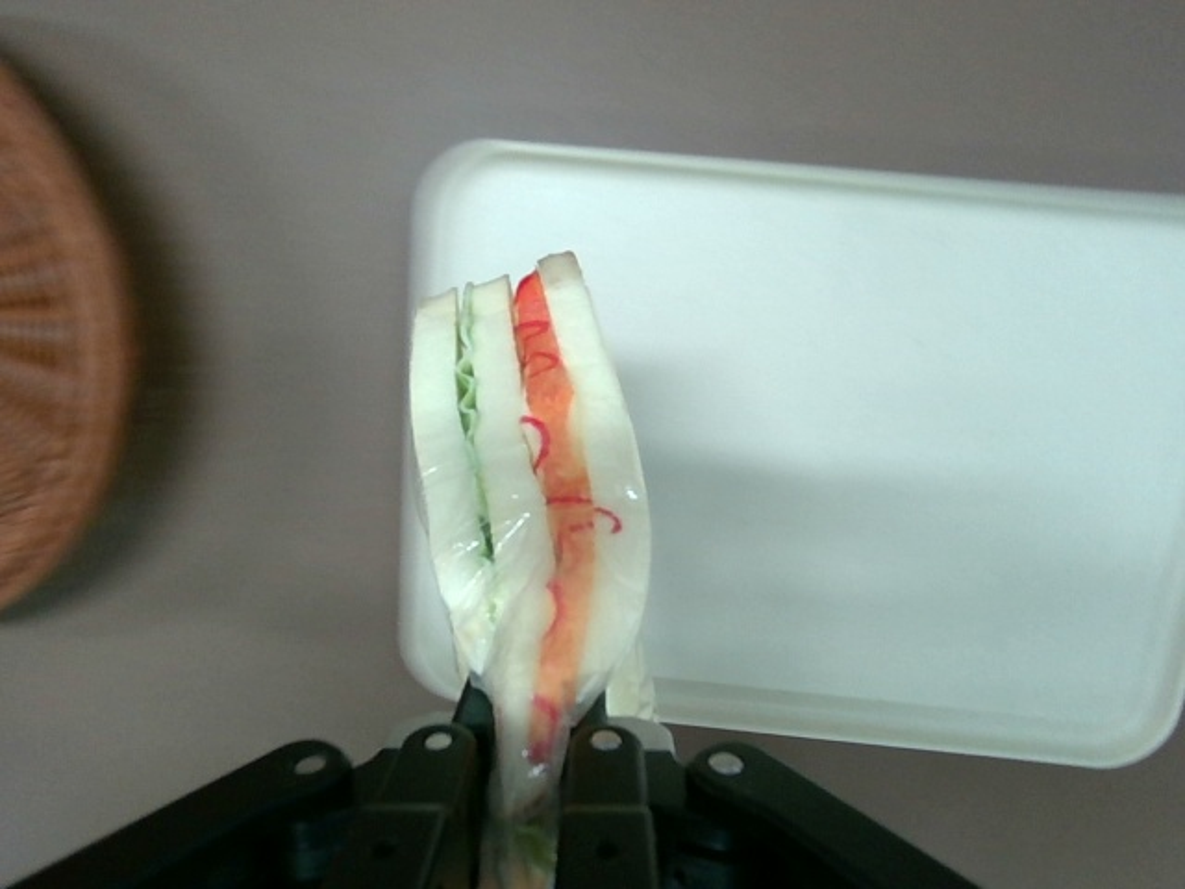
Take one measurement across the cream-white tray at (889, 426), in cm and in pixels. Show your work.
Physical size ≈ 27.2 cm
Opposite edges: (775, 732), (821, 169)
Size in the image = √((821 − 775)² + (732 − 169)²) = 565 px
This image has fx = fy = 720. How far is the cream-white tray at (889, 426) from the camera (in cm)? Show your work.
Distance from the camera = focal length × physical size ÷ size in the image = 720 × 27.2 ÷ 565 = 34.7 cm
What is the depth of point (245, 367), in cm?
34.4
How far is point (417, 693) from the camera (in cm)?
37.4
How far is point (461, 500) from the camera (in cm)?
15.0
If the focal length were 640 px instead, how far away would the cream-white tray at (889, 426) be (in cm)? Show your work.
Distance from the camera = focal length × physical size ÷ size in the image = 640 × 27.2 ÷ 565 = 30.8 cm
